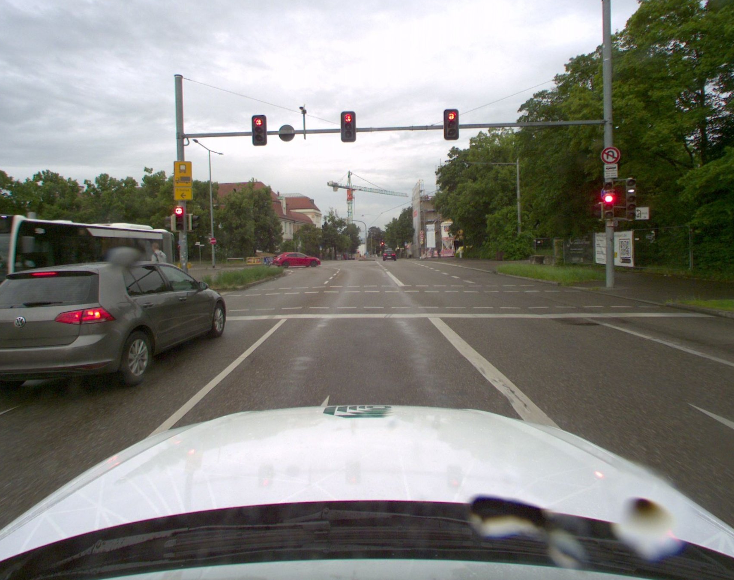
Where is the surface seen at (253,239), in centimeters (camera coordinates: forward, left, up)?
(6026, 1680, 741)

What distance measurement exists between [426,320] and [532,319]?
231cm

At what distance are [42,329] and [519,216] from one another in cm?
4148

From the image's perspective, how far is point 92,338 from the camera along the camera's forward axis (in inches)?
169

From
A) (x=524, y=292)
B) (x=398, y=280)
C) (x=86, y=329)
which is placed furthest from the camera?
(x=398, y=280)

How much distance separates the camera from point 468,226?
4624 centimetres

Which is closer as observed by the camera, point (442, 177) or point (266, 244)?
point (442, 177)

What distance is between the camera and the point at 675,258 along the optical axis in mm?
18101

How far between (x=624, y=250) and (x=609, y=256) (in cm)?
126

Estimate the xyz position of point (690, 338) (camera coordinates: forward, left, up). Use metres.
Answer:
(7.08, -5.25, -0.74)

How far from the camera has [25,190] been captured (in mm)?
51204

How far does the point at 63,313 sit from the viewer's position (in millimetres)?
4180

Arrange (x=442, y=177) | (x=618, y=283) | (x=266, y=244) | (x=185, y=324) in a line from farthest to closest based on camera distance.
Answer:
(x=266, y=244), (x=442, y=177), (x=618, y=283), (x=185, y=324)

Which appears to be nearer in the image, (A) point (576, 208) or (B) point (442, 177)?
(A) point (576, 208)

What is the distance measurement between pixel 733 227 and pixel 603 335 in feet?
38.0

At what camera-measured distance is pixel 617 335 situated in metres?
7.38

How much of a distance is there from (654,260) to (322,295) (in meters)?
18.0

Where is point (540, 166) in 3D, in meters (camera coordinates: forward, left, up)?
(22.40, -9.39, 6.65)

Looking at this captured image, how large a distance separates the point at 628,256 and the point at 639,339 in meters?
16.6

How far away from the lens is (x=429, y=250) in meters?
76.8

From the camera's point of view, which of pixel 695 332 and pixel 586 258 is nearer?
pixel 695 332

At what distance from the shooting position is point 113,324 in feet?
14.5

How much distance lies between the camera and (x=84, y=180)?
205 feet
